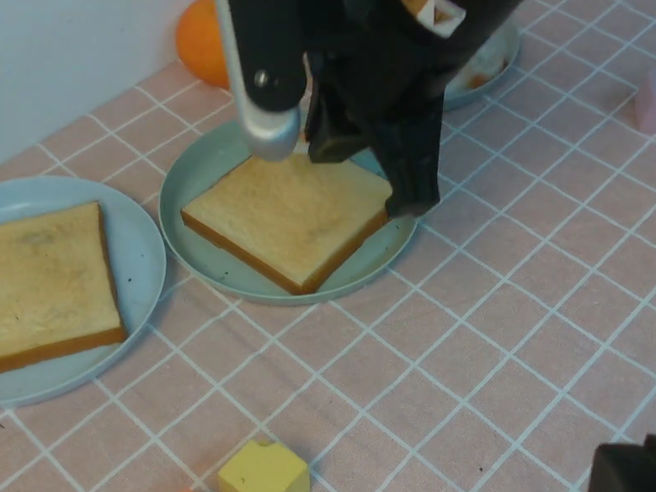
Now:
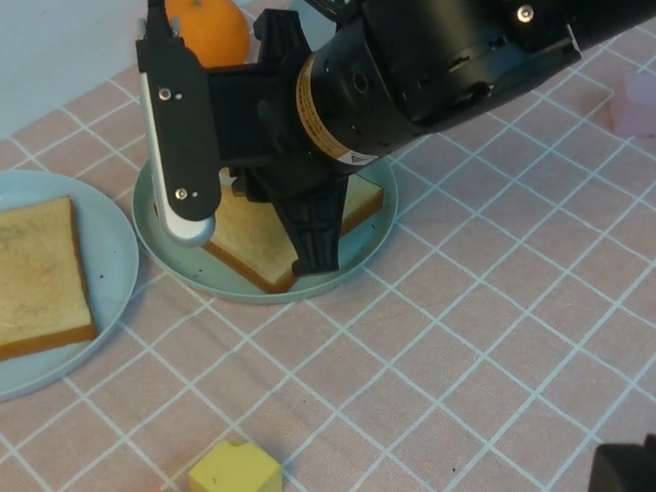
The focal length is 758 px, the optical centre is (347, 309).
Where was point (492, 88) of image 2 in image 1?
moved
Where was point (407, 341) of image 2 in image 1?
[432, 341]
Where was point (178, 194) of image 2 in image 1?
moved
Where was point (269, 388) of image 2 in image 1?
[296, 389]
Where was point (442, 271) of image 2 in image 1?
[467, 271]
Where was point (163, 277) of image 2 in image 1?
[190, 280]
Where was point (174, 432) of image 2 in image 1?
[203, 433]
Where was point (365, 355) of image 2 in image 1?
[391, 356]
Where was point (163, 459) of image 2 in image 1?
[193, 459]
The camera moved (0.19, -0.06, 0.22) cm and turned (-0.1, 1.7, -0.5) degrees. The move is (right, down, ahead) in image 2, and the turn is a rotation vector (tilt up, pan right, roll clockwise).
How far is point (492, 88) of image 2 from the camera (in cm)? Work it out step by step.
In image 1: it moved, so can't triangulate
Depth by eye ≈ 30.1 cm
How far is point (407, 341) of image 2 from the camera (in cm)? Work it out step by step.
In image 1: (432, 341)
Lens distortion: small
Without the rotation = (432, 341) rotated by (0.1, -1.7, 0.5) degrees = (409, 340)
Shift in x = 409 - 407 = 2 px, too small to triangulate
Depth by eye ≈ 53.3 cm
